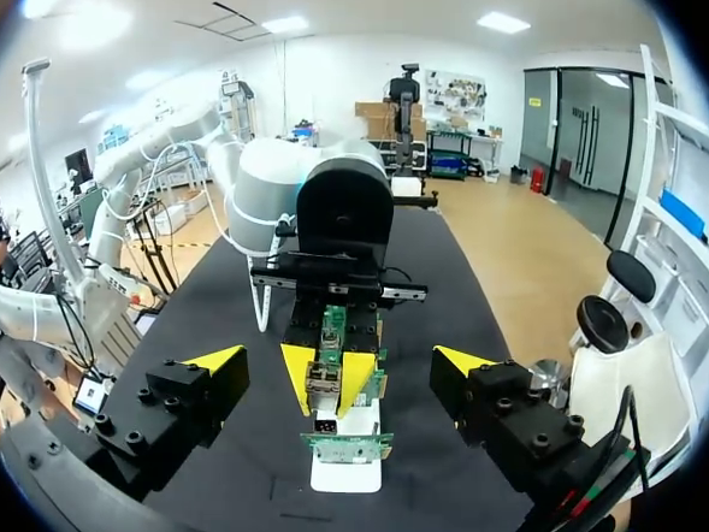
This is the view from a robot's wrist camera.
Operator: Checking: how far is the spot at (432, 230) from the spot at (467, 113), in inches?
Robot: The distance is about 154.7 in.
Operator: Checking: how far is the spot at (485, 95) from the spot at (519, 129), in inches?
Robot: The distance is about 35.8 in.
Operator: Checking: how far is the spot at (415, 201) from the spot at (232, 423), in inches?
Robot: The distance is about 87.9 in.
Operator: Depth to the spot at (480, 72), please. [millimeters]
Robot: I'd estimate 2895 mm.
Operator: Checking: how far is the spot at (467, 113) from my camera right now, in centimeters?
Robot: Looks like 332.7 cm.
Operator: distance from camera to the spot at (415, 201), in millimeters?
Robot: 2222 mm.
